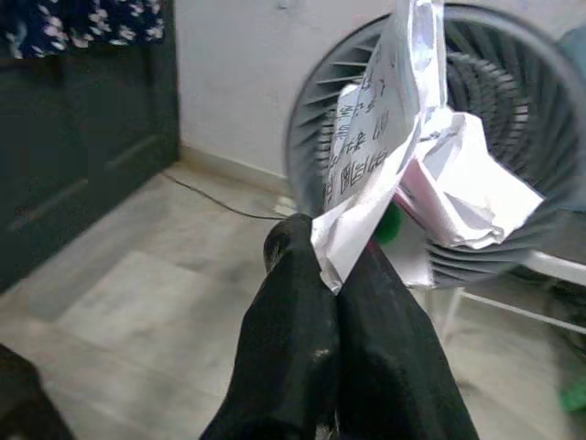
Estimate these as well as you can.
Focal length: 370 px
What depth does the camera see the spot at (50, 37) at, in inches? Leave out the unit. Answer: 28.6
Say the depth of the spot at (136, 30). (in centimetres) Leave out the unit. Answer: 87.5
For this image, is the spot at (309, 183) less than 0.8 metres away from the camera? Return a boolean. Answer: True
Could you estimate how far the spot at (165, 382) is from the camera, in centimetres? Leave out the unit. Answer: 80.9
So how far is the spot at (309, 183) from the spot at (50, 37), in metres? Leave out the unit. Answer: 0.688
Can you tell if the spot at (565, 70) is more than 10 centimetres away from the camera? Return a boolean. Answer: True
